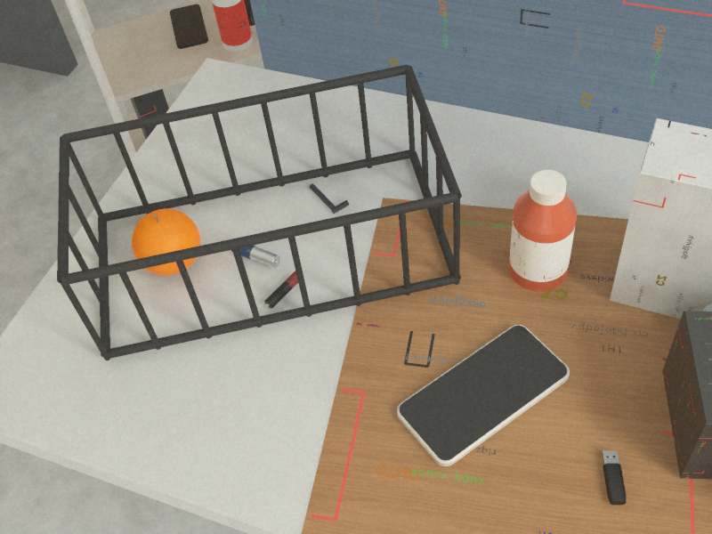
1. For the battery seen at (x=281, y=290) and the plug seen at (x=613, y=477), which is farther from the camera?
the battery
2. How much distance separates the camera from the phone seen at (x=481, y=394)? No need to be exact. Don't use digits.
seventy-five centimetres
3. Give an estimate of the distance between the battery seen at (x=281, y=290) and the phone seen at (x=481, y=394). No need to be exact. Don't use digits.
twenty-two centimetres
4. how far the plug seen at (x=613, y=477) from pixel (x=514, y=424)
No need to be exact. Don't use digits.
nine centimetres
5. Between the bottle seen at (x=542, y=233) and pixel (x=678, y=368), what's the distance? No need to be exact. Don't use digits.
sixteen centimetres
